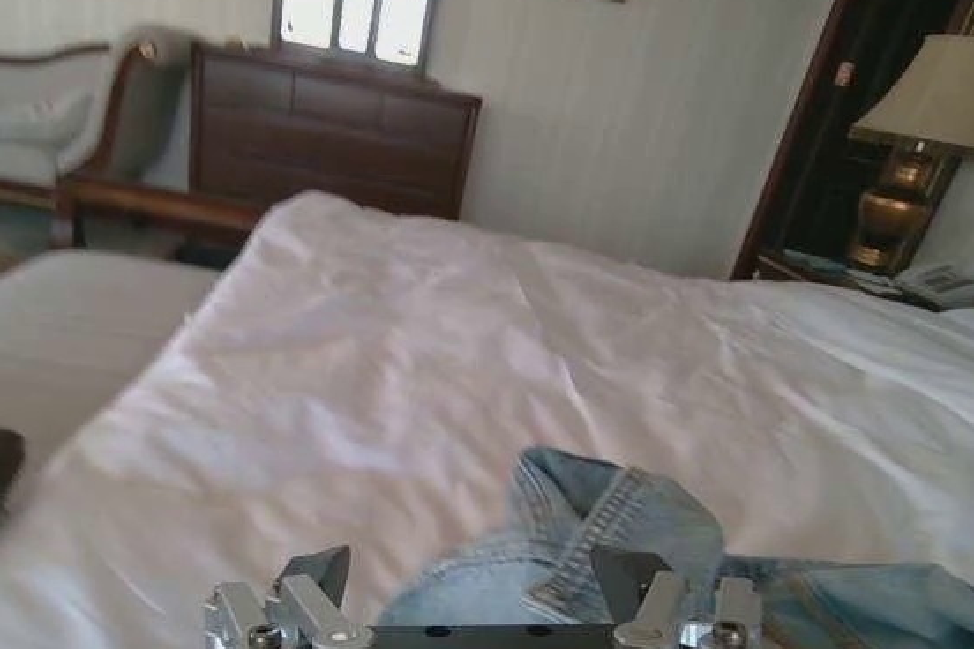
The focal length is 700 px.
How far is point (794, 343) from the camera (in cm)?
128.5
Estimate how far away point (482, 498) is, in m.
0.581
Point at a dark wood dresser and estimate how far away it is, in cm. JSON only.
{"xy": [283, 124], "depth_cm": 281.7}
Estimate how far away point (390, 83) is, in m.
2.786
